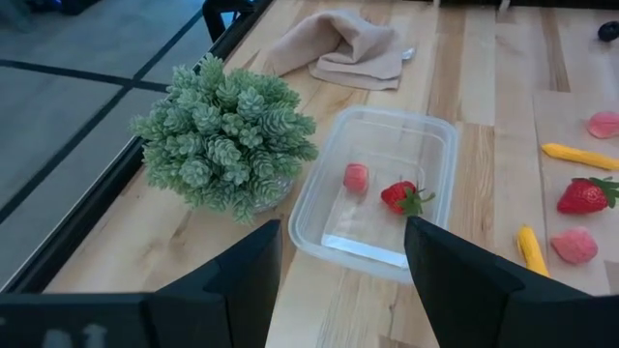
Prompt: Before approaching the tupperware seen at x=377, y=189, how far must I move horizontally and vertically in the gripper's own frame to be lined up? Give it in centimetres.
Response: The gripper should go 5.8 cm right and 7.1 cm down.

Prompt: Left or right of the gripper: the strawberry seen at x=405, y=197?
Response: Right, no doubt.

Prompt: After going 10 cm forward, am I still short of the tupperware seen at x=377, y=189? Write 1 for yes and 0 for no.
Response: 1

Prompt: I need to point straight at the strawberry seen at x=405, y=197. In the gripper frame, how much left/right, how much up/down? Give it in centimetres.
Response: To center the strawberry seen at x=405, y=197 on the tool axis, the gripper moves 7.7 cm right and 6.3 cm down.

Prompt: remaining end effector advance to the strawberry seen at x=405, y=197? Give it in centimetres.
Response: Around 17.5 cm to go.

